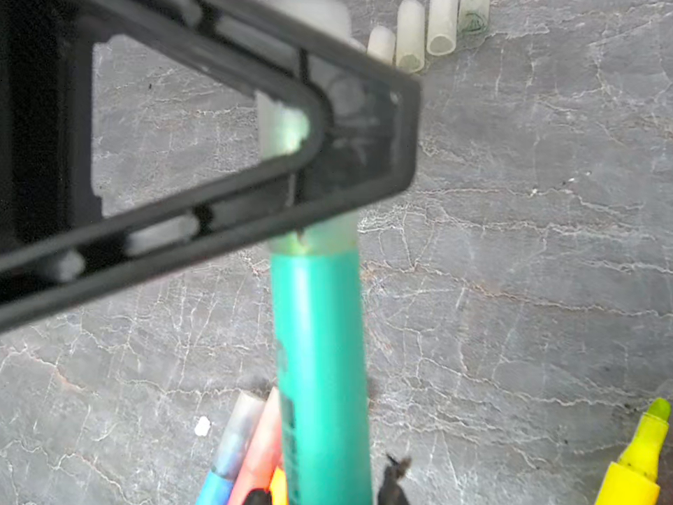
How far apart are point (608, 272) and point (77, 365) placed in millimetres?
289

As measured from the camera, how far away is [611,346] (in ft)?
0.618

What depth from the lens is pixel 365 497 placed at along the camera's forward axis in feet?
0.291

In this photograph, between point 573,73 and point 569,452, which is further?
point 573,73

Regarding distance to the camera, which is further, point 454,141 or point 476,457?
point 454,141

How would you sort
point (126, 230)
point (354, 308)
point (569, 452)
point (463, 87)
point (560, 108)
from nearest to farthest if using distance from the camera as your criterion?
1. point (126, 230)
2. point (354, 308)
3. point (569, 452)
4. point (560, 108)
5. point (463, 87)

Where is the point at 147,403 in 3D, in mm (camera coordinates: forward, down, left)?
(259, 78, 104)

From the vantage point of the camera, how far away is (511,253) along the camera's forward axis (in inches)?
8.38

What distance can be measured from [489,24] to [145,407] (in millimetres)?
269

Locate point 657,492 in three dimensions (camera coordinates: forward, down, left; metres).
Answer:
(0.161, 0.074, -0.105)

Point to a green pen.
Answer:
[322,395]

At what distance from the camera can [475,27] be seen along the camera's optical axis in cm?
25.3

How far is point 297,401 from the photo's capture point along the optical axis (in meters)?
0.086

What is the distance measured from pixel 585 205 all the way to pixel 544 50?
81 mm

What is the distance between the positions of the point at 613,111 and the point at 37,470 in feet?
1.158

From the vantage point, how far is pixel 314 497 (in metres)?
0.086

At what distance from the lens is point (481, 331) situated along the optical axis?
0.681 ft

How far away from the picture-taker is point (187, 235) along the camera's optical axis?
0.069 m
